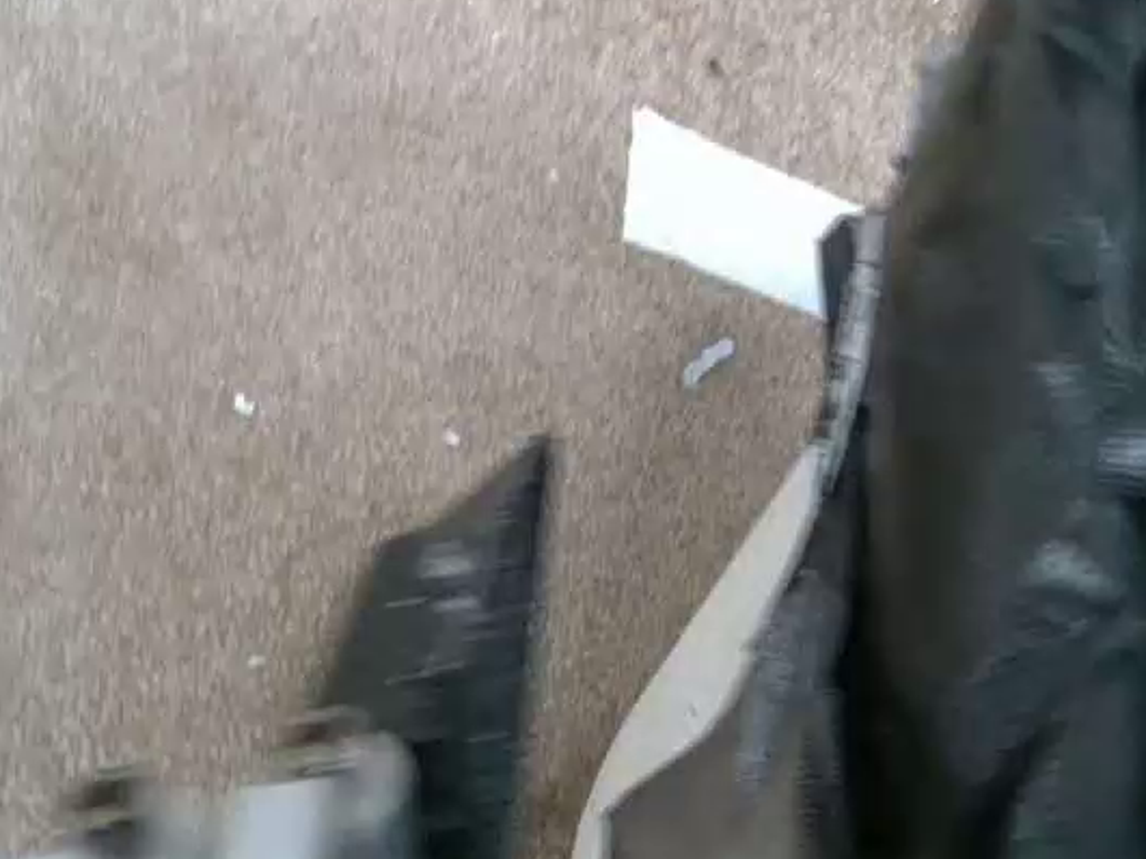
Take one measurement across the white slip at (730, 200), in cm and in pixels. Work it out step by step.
Actual size ≈ 5.0 cm
Edge pixels: (702, 272), (747, 158)
Size in pixels = √((747 - 702)² + (272 - 158)²) = 123 px
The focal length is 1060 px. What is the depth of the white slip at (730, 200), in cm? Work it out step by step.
Distance from the camera = focal length × actual size / size in pixels = 1060 × 5.0 / 123 = 43.1 cm
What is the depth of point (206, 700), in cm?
31.2
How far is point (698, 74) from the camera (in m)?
0.463
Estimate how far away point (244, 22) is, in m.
0.388
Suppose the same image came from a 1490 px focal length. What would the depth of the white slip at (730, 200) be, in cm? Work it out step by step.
Distance from the camera = focal length × actual size / size in pixels = 1490 × 5.0 / 123 = 60.6 cm
